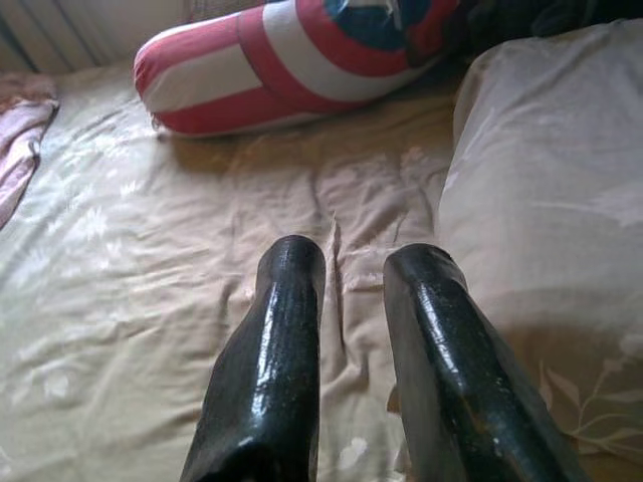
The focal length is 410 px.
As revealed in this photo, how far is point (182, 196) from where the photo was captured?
0.687m

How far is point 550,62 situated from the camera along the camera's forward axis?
0.559 m

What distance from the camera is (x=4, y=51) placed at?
131.5cm

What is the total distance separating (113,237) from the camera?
2.074ft

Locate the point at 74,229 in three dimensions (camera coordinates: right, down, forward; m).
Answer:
(-0.416, -0.019, 0.667)

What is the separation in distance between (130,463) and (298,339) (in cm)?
39.6

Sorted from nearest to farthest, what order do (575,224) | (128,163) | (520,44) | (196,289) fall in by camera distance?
(575,224)
(196,289)
(520,44)
(128,163)

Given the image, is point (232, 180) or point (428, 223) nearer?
point (428, 223)

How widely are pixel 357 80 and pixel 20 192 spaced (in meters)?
0.676

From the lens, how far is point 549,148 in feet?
1.380

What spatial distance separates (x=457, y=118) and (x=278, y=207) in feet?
1.000

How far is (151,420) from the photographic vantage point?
39.3 cm

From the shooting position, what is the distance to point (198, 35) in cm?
70.2

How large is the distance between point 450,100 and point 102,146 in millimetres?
733

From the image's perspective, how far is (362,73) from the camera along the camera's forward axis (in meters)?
0.687

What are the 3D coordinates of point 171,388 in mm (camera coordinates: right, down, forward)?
(-159, 151, 416)

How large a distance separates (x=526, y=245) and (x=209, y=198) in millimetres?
497

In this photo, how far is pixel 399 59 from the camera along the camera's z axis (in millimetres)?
689

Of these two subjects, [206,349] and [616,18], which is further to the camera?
[616,18]

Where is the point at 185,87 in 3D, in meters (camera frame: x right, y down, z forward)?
(-0.249, -0.269, 0.713)

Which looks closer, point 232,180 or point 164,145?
point 232,180

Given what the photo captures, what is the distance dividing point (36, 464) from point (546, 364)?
45.1 centimetres

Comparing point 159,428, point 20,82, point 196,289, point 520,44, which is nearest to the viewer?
point 159,428
